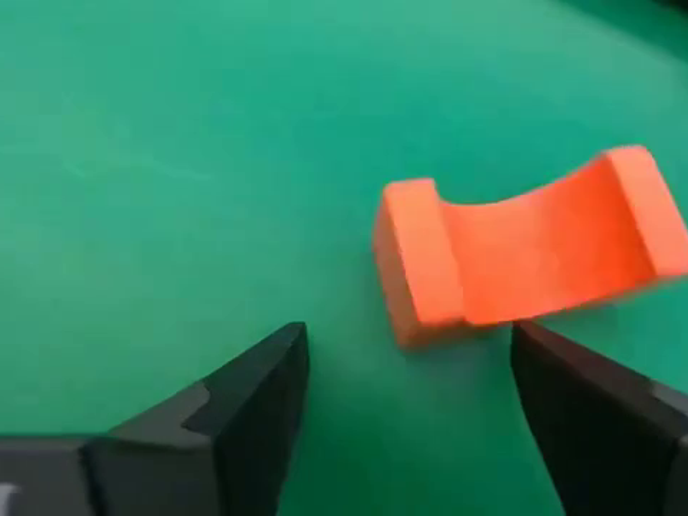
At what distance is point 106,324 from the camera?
10.6cm

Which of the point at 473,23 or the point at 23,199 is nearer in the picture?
the point at 23,199

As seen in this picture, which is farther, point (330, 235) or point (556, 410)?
point (330, 235)

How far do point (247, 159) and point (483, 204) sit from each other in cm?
6.2

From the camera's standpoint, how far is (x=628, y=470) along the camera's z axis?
6.4cm

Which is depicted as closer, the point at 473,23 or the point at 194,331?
the point at 194,331

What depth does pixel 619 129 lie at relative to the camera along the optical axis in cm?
13.0

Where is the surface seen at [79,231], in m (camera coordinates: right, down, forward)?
(-0.063, -0.006, 0.112)

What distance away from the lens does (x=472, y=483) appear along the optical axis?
0.100 m

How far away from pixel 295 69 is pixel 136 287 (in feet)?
0.234

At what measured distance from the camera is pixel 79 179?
0.116 m

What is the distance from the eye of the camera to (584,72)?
135mm

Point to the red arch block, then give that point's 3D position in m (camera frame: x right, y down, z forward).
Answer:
(531, 247), at (0.044, -0.003, 0.107)

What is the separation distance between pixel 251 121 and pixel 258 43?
0.025 meters

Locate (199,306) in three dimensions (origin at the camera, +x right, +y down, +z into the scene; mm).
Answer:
(-33, 11, 108)

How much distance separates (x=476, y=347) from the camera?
0.109 meters

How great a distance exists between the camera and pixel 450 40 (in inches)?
5.34

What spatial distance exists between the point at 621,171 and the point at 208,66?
106 millimetres
